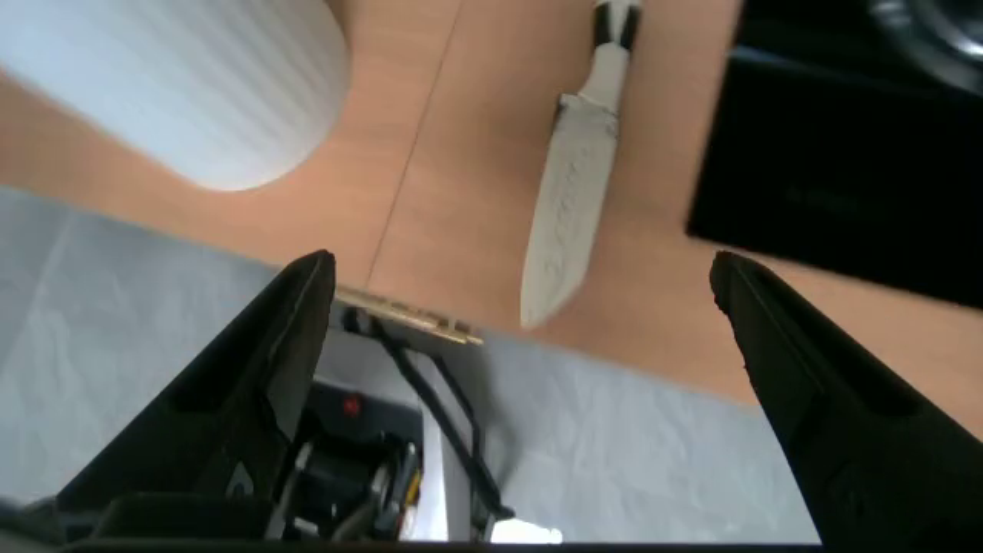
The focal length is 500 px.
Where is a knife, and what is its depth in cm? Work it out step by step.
Location: (585, 128)
Endpoints: (548, 156), (611, 170)
Size in pixels = sqrt((611 - 548)^2 + (170 - 156)^2) = 65 px
Real size: about 4.4 cm
Depth = focal length * real size / size in pixels = 500 * 4.4 / 65 = 33.8 cm
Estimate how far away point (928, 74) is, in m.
0.34
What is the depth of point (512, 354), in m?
1.11
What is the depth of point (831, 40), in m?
0.35
